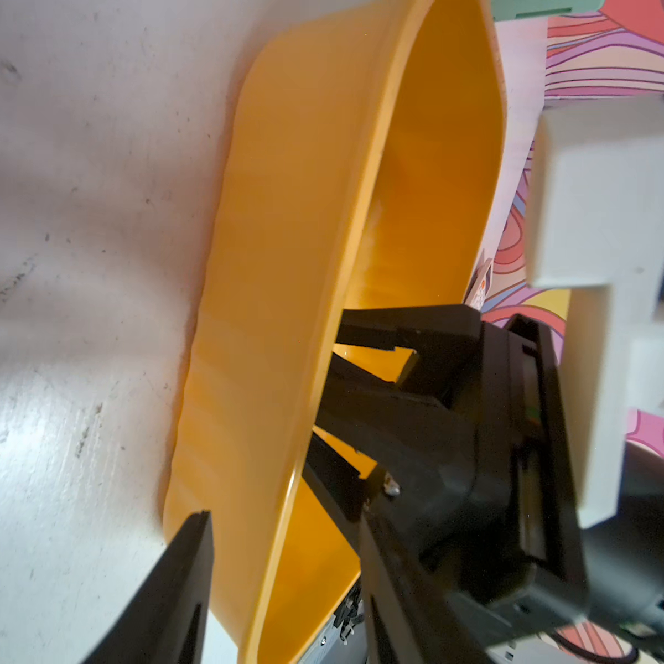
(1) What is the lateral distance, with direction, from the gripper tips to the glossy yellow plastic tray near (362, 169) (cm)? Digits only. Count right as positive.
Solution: 1.9
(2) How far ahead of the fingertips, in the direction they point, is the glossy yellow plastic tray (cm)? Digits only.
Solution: 3.3
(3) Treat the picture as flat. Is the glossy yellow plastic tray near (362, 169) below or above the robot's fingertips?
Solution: above
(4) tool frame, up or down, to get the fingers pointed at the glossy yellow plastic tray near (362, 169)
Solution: up
